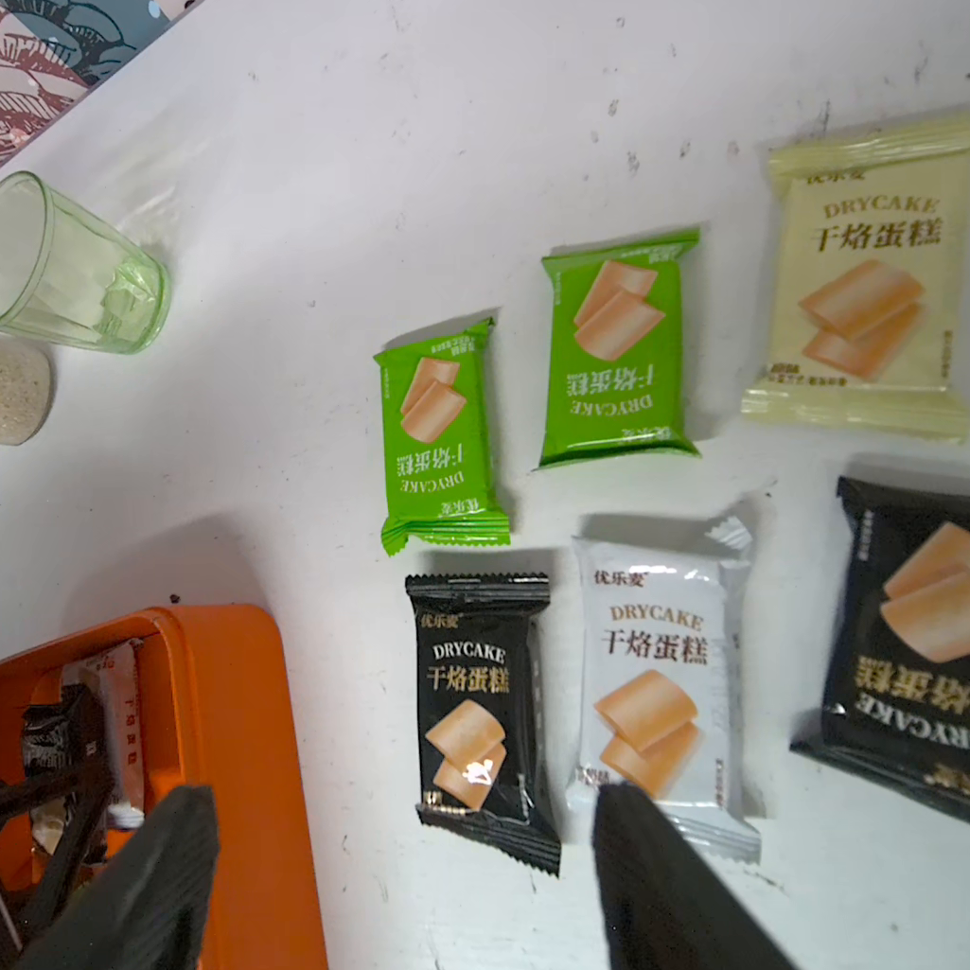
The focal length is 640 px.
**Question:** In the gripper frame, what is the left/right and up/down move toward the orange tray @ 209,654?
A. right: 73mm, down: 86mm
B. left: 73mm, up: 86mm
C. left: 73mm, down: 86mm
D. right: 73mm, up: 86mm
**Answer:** C. left: 73mm, down: 86mm

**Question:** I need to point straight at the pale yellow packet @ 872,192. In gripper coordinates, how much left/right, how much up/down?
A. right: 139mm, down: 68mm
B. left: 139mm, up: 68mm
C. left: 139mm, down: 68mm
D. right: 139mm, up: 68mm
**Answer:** D. right: 139mm, up: 68mm

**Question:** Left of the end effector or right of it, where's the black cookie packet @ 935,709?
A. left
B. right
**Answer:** B. right

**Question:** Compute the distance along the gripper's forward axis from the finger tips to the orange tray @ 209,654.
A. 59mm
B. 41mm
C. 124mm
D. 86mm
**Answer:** C. 124mm

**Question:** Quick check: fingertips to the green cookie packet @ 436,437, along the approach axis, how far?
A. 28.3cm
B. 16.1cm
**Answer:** B. 16.1cm

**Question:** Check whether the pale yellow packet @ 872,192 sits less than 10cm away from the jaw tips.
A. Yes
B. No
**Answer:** B. No

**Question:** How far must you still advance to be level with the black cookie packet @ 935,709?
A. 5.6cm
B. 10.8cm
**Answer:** A. 5.6cm

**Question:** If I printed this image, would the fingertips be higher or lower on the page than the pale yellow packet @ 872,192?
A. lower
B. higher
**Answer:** A. lower

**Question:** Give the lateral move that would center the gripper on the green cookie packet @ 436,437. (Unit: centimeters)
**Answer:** right: 1.4cm

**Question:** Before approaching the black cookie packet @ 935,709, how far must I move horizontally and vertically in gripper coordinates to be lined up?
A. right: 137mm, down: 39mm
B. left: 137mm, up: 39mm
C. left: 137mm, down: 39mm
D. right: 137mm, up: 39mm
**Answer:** A. right: 137mm, down: 39mm

